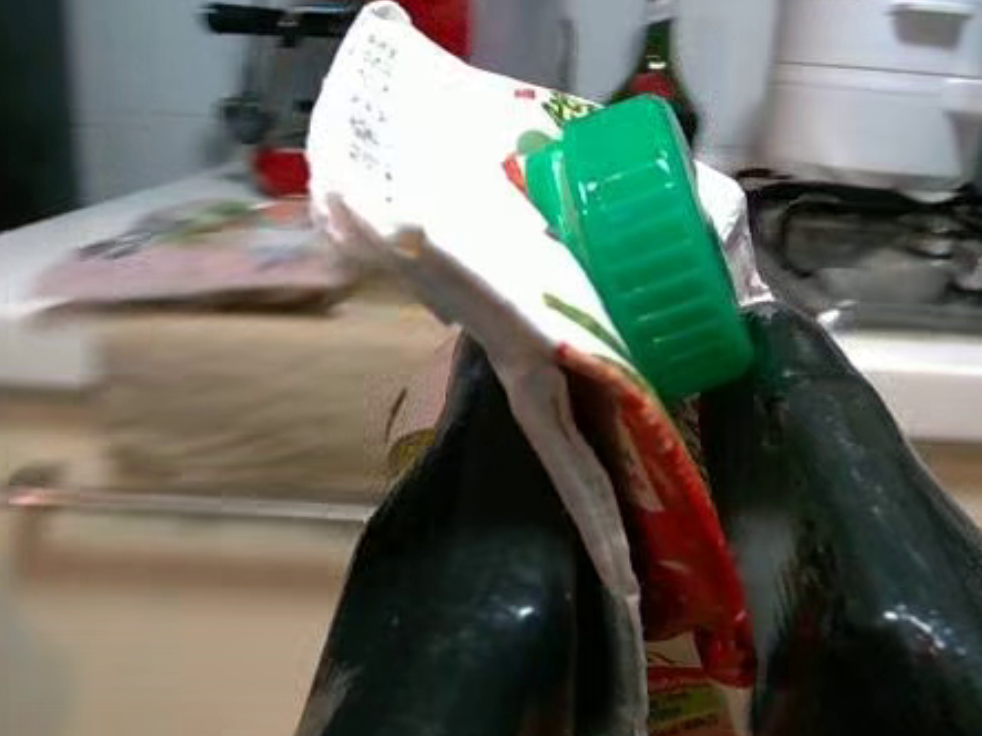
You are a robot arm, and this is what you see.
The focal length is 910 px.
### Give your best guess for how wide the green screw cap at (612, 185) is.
About 1.1 cm, judging by the image.

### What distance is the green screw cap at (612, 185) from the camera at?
About 7.4 cm.

